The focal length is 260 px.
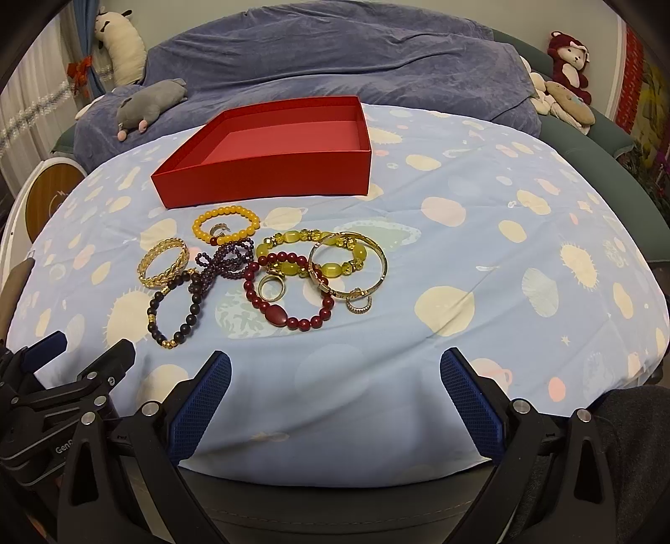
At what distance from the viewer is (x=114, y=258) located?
8.47 inches

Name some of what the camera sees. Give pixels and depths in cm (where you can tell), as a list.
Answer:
- open box (268,167): 22.2 cm
- beaded bracelets (292,288)
- planet-print cloth (481,260): 19.4 cm

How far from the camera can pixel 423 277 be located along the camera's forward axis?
18.6 centimetres

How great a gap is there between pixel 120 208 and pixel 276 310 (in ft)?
1.088

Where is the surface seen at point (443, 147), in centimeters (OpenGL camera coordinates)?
(16.1, 20.1, -32.9)

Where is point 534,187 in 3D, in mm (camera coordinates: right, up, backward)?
(286, 136, -275)

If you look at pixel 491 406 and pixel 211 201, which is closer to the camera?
pixel 491 406

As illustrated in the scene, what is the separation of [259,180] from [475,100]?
105.1 centimetres

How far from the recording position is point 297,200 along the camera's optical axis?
0.809ft

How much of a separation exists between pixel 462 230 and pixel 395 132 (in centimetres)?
24.2

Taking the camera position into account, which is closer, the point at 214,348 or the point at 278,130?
the point at 214,348

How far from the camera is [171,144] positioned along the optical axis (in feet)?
1.369

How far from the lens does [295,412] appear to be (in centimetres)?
13.2

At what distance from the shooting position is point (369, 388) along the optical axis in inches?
5.48

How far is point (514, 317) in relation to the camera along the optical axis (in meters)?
0.160

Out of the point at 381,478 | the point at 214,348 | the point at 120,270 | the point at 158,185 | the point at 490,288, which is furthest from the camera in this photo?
the point at 158,185

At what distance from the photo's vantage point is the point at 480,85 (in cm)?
79.2

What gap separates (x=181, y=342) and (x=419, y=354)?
6.38 inches
